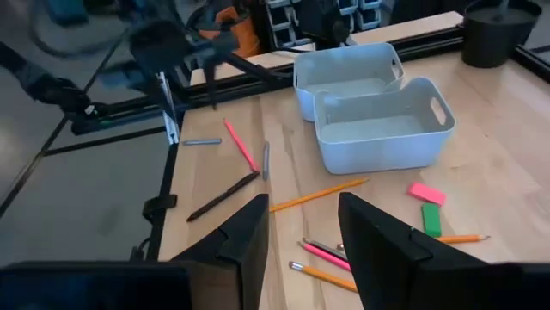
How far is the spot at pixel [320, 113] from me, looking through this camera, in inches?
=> 19.4 in
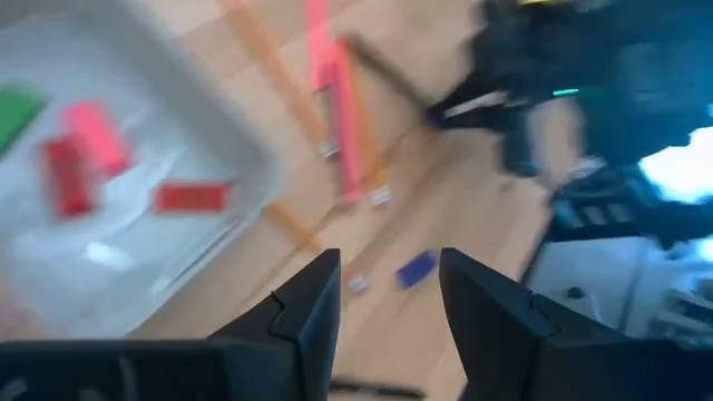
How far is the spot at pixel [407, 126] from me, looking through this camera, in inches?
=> 15.5 in
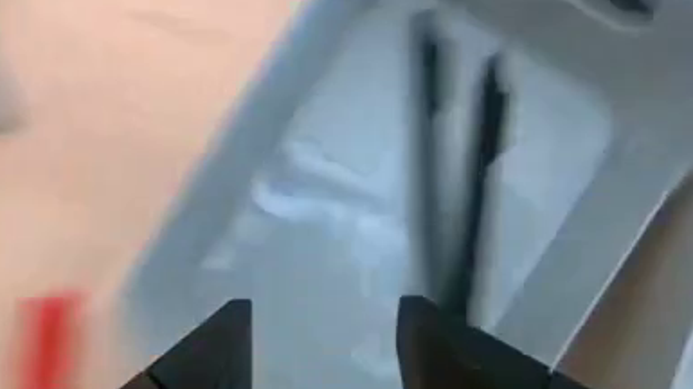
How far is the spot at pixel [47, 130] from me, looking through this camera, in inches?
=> 10.0 in
